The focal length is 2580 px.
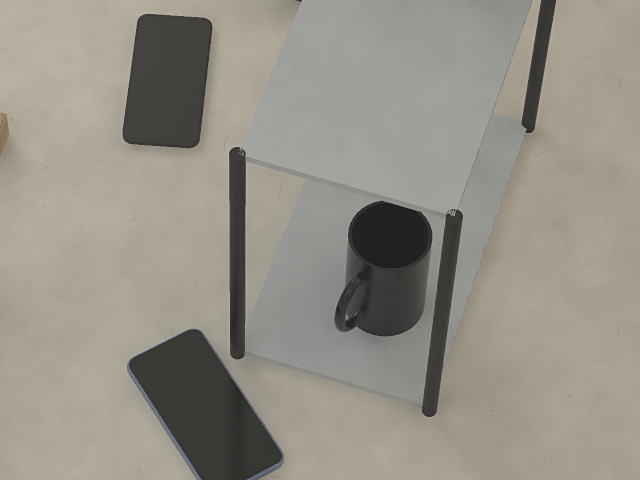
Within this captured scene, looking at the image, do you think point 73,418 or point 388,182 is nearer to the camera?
point 388,182

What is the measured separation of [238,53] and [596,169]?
1.202 ft

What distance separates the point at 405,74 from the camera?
2.111 m

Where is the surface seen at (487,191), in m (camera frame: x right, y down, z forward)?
(0.158, -0.046, 2.426)

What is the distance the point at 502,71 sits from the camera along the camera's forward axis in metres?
2.116

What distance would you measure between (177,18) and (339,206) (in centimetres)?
26.8

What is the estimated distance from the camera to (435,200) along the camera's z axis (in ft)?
6.712

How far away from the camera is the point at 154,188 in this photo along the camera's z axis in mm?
2427

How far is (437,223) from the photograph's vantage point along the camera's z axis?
2.405 meters

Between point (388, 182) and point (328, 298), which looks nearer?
point (388, 182)

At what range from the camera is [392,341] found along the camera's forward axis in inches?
91.96

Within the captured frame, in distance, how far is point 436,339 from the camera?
218.9cm

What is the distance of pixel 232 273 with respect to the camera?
86.93 inches

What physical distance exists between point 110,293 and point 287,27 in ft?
1.140

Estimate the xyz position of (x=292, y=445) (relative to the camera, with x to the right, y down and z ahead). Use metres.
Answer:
(-0.024, 0.182, 2.284)

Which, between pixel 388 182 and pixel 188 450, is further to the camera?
pixel 188 450

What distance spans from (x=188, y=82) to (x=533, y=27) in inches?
13.65

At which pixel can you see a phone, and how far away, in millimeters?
(204,410), 2291 millimeters
